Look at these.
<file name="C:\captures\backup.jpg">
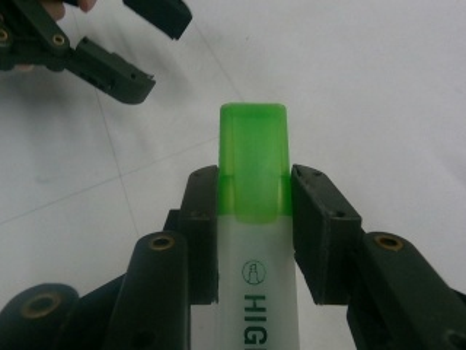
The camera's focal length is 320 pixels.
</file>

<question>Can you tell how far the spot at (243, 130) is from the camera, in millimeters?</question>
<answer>90 mm.</answer>
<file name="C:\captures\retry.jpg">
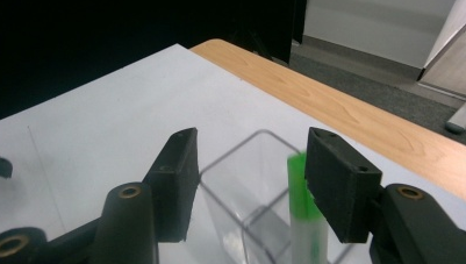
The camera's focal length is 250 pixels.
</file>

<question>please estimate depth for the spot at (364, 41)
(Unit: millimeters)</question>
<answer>1538 mm.</answer>
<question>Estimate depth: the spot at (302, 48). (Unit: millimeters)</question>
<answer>1823 mm.</answer>
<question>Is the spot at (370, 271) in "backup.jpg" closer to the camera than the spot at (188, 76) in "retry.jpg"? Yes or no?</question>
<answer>Yes.</answer>
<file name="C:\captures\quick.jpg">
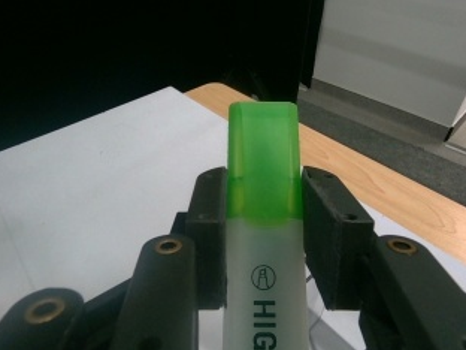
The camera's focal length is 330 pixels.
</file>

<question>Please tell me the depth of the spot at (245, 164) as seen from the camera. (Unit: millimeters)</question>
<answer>87 mm.</answer>
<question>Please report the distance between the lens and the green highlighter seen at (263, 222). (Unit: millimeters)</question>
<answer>80 mm.</answer>
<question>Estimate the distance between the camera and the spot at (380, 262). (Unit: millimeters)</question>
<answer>64 mm.</answer>
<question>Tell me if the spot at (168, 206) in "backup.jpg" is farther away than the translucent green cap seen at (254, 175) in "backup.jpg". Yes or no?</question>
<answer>Yes.</answer>
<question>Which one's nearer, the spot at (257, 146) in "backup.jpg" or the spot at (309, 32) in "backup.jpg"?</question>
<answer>The spot at (257, 146) in "backup.jpg".</answer>
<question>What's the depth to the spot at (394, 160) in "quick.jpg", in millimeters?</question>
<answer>1450 mm.</answer>
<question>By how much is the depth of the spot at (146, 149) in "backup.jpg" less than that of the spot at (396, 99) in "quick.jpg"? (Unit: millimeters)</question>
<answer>1409 mm.</answer>
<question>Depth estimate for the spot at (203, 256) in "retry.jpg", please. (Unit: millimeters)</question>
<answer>219 mm.</answer>
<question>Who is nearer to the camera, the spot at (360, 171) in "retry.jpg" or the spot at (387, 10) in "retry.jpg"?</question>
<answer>The spot at (360, 171) in "retry.jpg".</answer>
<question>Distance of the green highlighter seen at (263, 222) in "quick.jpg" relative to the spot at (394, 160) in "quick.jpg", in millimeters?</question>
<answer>1550 mm.</answer>
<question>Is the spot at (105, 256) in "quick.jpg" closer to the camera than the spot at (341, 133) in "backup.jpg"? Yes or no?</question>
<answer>No.</answer>
